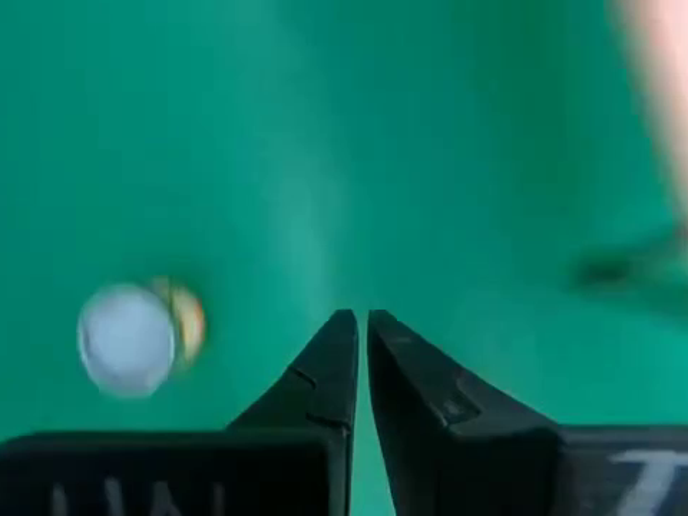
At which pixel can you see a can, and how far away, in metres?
[135,337], 0.295 metres

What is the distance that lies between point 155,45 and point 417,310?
10.89 inches

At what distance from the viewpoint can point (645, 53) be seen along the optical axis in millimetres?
311

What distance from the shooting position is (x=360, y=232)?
33.3 centimetres

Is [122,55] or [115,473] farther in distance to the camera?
[122,55]

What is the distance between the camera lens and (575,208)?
318mm

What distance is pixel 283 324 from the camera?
0.340 metres

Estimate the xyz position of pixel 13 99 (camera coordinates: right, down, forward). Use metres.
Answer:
(-0.262, -0.126, 0.357)

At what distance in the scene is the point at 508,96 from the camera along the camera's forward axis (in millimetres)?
321

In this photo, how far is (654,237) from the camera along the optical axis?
313 millimetres

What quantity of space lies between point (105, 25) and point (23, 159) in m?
0.123

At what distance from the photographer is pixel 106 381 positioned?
297 millimetres

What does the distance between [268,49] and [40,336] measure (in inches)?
11.19

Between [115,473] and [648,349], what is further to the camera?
[648,349]

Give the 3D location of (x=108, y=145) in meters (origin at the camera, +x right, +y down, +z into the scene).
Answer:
(-0.181, -0.086, 0.350)

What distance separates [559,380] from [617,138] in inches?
6.54

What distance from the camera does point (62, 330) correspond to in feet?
1.173
